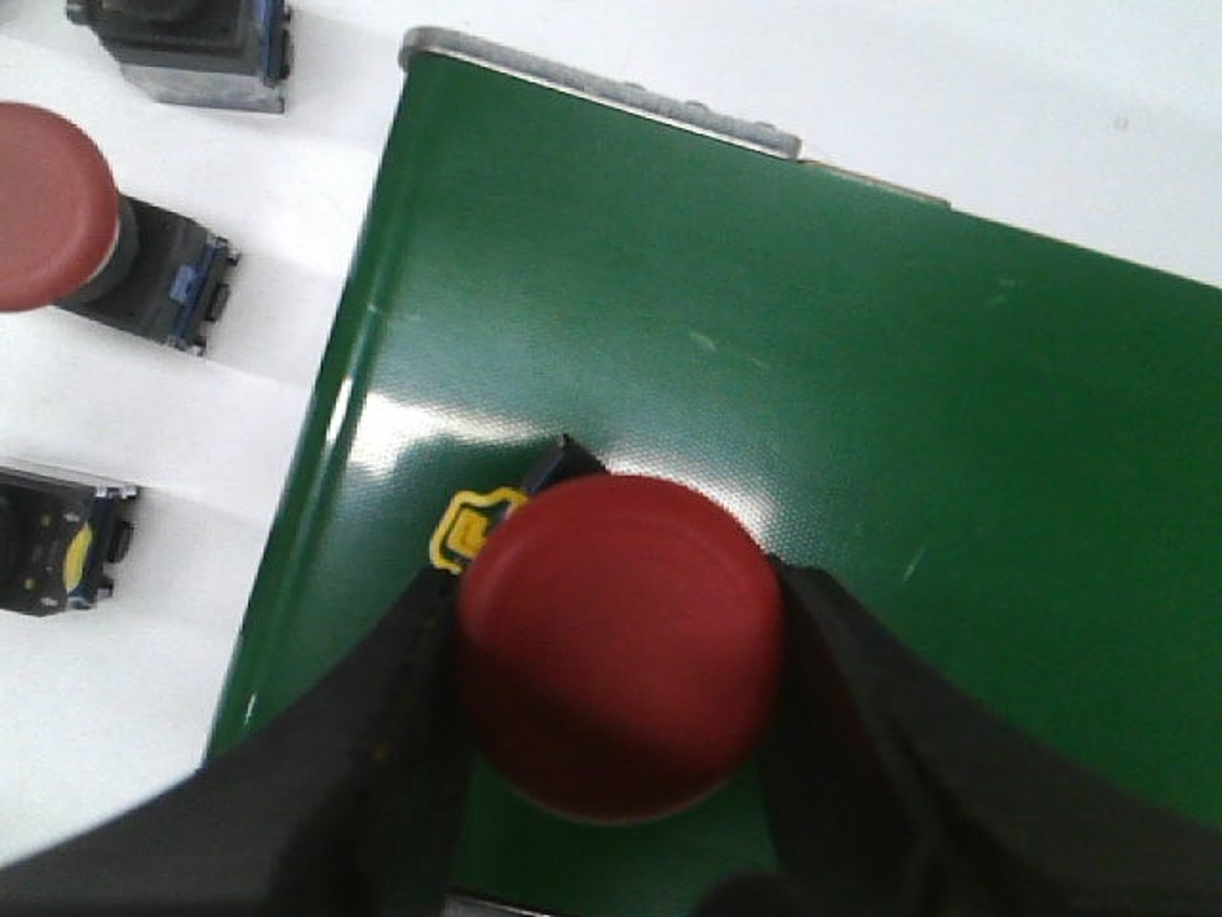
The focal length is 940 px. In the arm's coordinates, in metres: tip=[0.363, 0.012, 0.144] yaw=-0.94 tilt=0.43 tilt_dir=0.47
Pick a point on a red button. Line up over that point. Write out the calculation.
Red button: at (58, 186)
Going straight down, the gripper lands at: (609, 687)
Error right in the picture: about -0.096 m
Error up in the picture: about 0.074 m
Picture right, in the arm's axes = (cos(yaw), sin(yaw)) = (cos(-0.94), sin(-0.94)) = (0.590, -0.808)
Picture up, in the arm's axes = (-sin(yaw), cos(yaw)) = (0.808, 0.590)
Move = error right * picture right + error up * picture up = -0.096 * (0.590, -0.808) + 0.074 * (0.808, 0.590) = (0.003, 0.121) m
Goal = tip + move = (0.363, 0.012) + (0.003, 0.121) = (0.366, 0.133) m
Distance to move = sqrt(0.003^2 + 0.121^2) = 0.121 m
Already lined up (within 0.02 m)? 0.121 >= 0.02, so no
